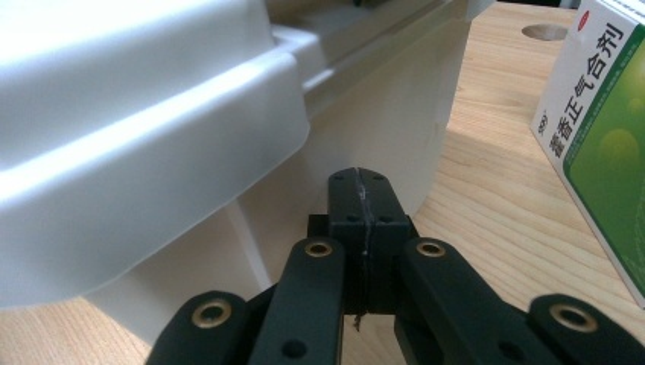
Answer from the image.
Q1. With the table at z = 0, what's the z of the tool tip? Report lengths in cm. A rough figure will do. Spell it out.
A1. seven centimetres

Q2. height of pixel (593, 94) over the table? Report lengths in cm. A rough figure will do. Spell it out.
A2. six centimetres

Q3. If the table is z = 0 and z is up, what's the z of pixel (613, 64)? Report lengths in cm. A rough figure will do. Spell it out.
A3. seven centimetres

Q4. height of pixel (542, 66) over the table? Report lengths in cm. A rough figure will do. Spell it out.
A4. zero centimetres

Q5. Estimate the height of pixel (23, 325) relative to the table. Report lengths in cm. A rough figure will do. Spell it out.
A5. zero centimetres

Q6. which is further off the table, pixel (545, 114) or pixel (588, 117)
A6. pixel (588, 117)

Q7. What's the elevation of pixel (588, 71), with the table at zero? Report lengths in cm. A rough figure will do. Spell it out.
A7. six centimetres

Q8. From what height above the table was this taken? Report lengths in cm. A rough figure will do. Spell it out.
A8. sixteen centimetres

